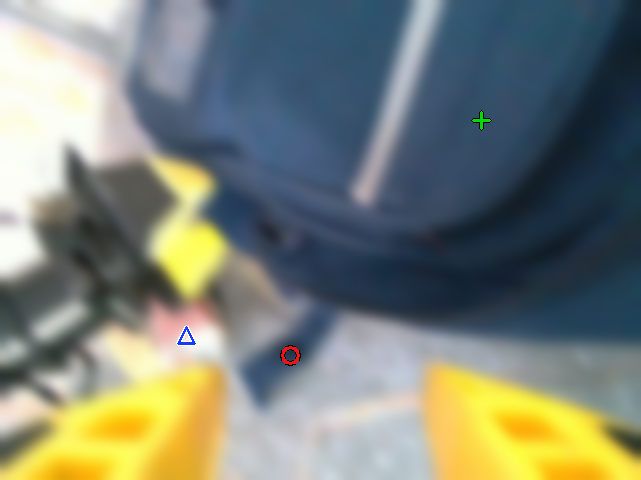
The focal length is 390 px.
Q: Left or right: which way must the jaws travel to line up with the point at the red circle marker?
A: Easy: left.
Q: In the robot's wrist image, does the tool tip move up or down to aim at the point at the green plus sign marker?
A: That's a move up.
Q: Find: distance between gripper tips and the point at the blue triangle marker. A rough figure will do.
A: The gap is 23 centimetres.
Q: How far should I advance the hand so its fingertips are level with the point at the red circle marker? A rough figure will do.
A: 13 centimetres.
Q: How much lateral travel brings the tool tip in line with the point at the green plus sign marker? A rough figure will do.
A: Around 5 centimetres to the right.
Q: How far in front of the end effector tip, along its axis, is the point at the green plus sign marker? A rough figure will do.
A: Around 6 centimetres to go.
